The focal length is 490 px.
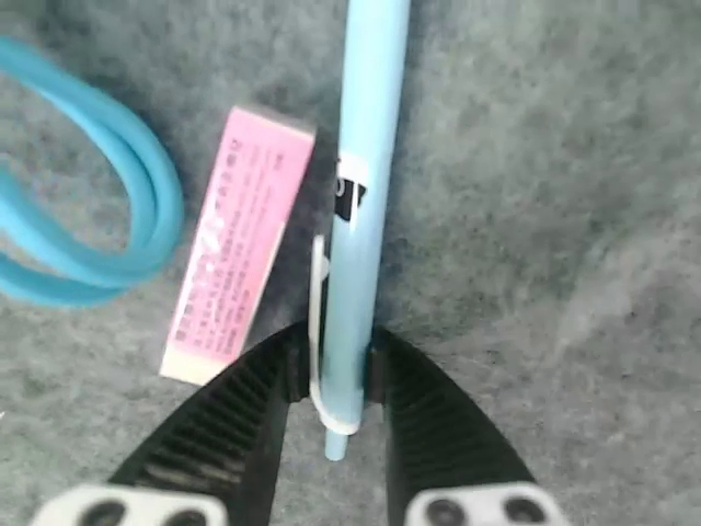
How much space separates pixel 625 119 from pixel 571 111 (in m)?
0.012

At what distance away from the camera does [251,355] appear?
108 millimetres

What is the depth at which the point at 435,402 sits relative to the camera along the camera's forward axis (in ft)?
0.326

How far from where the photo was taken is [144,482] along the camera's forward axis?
3.02 inches

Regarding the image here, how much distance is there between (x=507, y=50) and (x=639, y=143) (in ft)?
0.112

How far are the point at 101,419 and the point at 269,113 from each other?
0.093 m

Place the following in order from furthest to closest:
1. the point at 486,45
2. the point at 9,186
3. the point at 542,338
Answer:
the point at 542,338
the point at 486,45
the point at 9,186

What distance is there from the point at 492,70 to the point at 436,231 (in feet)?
0.114

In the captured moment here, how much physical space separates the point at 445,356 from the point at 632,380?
1.91 inches

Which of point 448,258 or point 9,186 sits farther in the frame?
point 448,258

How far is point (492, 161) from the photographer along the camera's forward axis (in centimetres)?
10.5

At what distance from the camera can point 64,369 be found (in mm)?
125

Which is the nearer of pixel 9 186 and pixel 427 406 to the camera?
pixel 9 186

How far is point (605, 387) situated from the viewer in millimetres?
126

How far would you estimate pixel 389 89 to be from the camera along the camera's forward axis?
90 millimetres

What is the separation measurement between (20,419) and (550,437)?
0.141 meters

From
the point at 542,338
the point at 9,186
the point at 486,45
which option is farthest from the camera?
the point at 542,338

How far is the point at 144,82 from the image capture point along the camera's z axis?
0.100 m

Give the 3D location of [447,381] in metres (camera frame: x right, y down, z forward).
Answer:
(0.018, 0.025, 0.103)

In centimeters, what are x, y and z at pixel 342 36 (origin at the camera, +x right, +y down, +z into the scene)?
(-0.4, -4.4, 9.7)

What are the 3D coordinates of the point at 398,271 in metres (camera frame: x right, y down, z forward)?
(0.008, 0.002, 0.114)

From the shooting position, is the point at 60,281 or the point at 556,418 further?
the point at 556,418

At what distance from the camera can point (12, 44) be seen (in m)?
0.085
